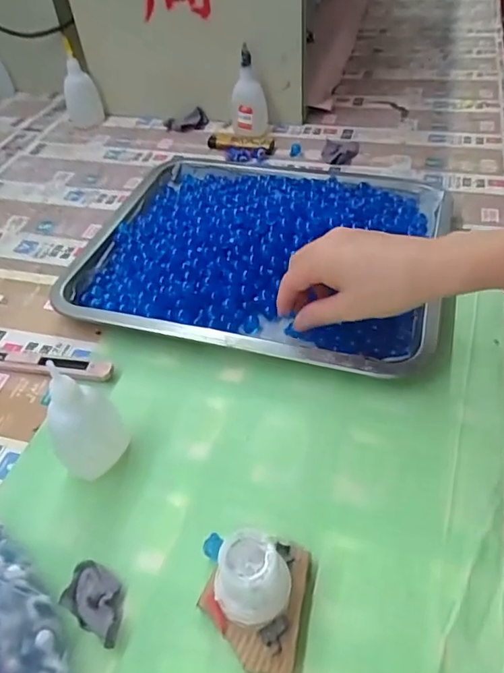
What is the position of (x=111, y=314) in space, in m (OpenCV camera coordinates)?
(-0.111, -0.017, 0.411)

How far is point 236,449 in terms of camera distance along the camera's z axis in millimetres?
344

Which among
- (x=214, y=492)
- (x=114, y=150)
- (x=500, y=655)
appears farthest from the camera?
(x=114, y=150)

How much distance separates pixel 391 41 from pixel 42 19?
560 mm

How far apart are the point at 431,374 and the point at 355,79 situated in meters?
0.58

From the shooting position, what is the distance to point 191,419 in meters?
0.36

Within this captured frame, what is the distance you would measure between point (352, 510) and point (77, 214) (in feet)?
1.40

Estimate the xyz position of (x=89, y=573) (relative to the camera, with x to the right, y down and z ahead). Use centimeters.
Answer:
(-8.9, 13.0, 28.6)

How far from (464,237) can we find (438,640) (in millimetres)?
225

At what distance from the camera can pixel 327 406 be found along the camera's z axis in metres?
0.36

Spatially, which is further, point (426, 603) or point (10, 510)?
point (10, 510)

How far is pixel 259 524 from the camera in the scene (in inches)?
12.02

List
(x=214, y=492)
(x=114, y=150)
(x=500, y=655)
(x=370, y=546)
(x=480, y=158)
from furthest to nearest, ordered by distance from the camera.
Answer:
(x=114, y=150) > (x=480, y=158) > (x=214, y=492) > (x=370, y=546) > (x=500, y=655)

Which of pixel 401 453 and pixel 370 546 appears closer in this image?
pixel 370 546

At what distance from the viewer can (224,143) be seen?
2.094 ft

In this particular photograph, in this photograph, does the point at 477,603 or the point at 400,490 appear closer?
the point at 477,603

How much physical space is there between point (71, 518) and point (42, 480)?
1.50 inches

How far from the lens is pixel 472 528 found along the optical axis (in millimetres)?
295

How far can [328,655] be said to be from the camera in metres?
0.25

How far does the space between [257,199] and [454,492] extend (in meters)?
0.29

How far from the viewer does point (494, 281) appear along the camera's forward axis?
321mm

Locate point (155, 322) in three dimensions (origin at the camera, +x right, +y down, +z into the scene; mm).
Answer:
(-74, -11, 399)

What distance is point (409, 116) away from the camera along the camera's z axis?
0.67 m
